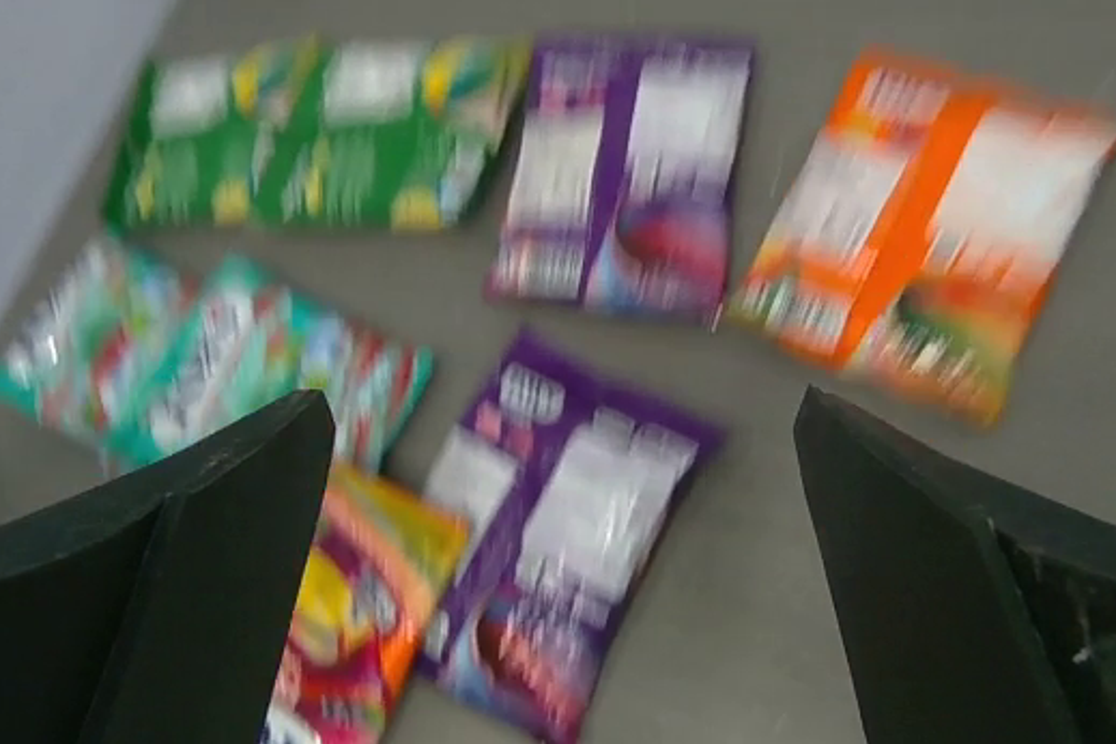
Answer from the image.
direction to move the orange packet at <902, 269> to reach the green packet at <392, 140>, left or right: left
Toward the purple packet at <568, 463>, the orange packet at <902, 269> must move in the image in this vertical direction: down.
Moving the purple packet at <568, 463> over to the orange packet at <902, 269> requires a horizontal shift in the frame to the right.
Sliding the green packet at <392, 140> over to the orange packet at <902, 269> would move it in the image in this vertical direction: down.
